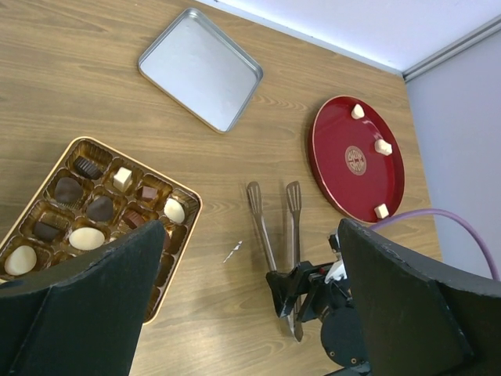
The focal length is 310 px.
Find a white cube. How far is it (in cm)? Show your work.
Pixel: (122, 178)
Endpoints: (117, 188), (127, 168)
Size in the image = √((127 − 117)² + (188 − 168)²) = 22 px
Real size ≈ 2.8 cm
Distance = focal length × real size ÷ size in the image = 310 × 2.8 ÷ 22 = 39.5 cm
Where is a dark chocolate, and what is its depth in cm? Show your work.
Pixel: (99, 211)
Endpoints: (99, 197), (99, 221)
Size in the image = 221 − 197 = 24 px
Real size ≈ 3.1 cm
Distance = focal length × real size ÷ size in the image = 310 × 3.1 ÷ 24 = 40.0 cm
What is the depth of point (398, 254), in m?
0.095
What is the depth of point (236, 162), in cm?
53.8
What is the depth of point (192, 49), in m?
0.543
